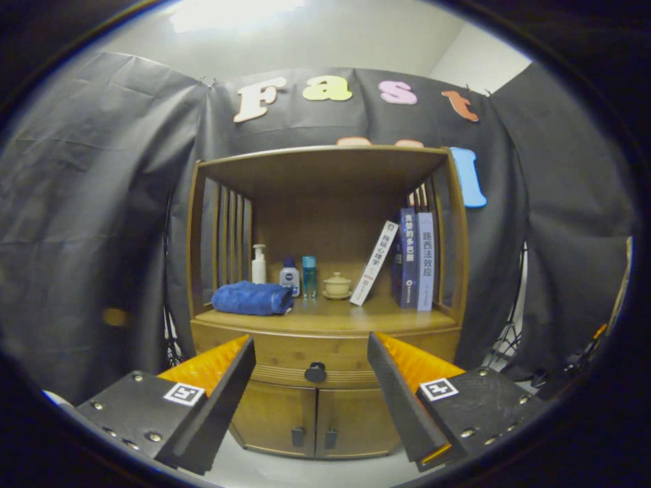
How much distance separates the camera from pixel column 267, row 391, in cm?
33.5
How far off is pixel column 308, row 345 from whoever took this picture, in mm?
341
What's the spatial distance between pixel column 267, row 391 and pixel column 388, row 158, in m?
0.604
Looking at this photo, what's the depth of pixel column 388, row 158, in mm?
431
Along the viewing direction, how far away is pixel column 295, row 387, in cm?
33.3
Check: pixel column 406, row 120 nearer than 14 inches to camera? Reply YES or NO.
NO.
